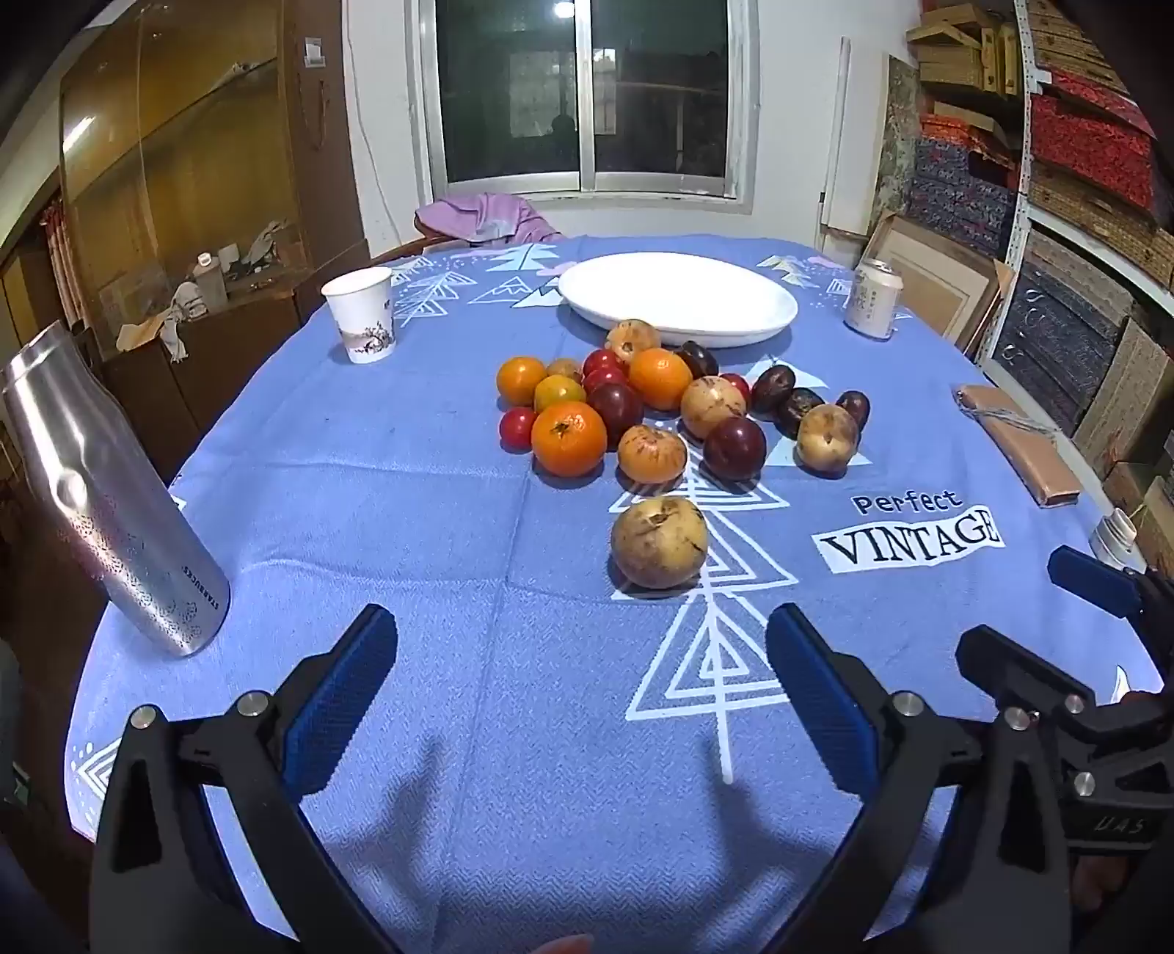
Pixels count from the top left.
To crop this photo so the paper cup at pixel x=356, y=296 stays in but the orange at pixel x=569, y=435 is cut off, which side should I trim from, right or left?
right

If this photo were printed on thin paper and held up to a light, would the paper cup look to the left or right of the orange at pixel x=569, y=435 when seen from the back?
right

